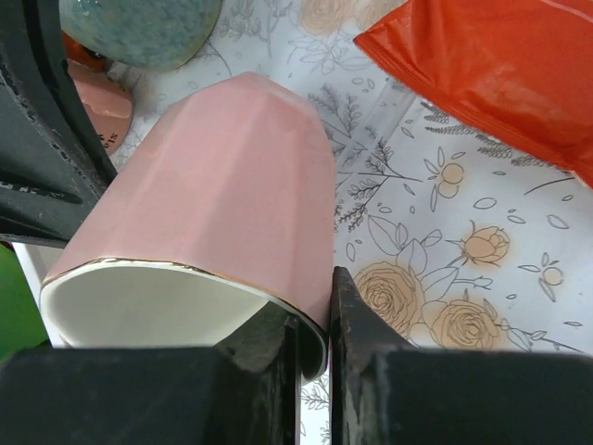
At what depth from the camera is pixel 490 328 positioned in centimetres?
17.3

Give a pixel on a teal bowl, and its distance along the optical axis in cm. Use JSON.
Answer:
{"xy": [138, 28], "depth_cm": 26.0}

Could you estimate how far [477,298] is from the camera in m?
0.178

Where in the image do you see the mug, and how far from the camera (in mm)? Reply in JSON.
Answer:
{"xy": [227, 185], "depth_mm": 108}

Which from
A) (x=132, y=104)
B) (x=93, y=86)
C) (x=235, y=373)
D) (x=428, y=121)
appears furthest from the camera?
(x=132, y=104)

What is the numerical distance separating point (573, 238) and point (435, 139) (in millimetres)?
77

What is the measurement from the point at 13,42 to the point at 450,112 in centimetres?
16.2

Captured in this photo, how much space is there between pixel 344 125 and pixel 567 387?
0.209 meters

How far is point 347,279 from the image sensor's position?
128 millimetres

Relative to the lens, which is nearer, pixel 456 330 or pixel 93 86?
pixel 456 330

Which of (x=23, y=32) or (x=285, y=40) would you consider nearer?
(x=23, y=32)

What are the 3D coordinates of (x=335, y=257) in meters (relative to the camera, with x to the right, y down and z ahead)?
(0.022, 0.019, 0.217)

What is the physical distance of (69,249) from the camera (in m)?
0.106

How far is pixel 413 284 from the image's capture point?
0.194 metres

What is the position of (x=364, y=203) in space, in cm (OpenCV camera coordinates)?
(3.7, -1.0, 21.4)

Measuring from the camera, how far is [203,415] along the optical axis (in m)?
0.031

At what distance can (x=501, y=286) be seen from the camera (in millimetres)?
173

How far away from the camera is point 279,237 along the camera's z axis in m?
0.106

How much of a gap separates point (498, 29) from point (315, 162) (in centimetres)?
10.6
